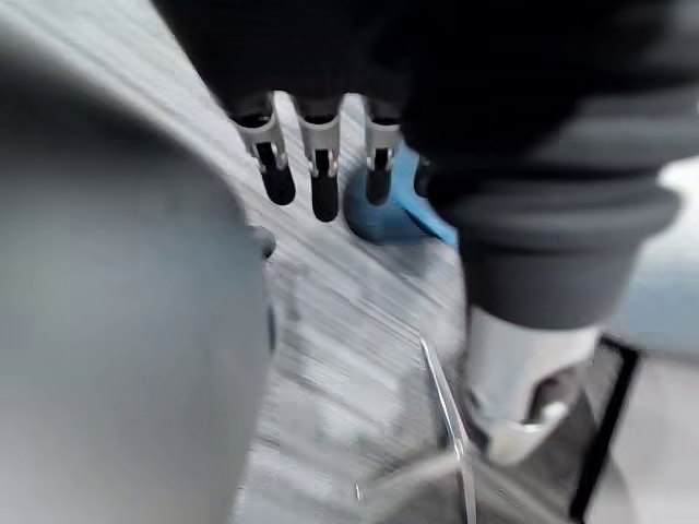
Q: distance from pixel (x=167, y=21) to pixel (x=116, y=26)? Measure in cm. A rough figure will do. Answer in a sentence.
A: The vector from pixel (x=167, y=21) to pixel (x=116, y=26) has a length of 62 cm.
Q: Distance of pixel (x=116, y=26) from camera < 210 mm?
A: nope
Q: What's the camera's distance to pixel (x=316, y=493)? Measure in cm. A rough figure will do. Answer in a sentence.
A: The z-distance from the camera to pixel (x=316, y=493) is 62 cm.
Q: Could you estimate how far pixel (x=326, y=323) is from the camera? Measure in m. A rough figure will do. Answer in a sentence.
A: The distance from the camera to pixel (x=326, y=323) is 0.64 m.
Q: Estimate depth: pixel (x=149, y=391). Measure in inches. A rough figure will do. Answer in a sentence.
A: The range from the camera to pixel (x=149, y=391) is 6 in.
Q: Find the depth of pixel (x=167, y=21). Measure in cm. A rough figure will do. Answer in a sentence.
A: From the viewpoint of this photo, pixel (x=167, y=21) is 7 cm away.
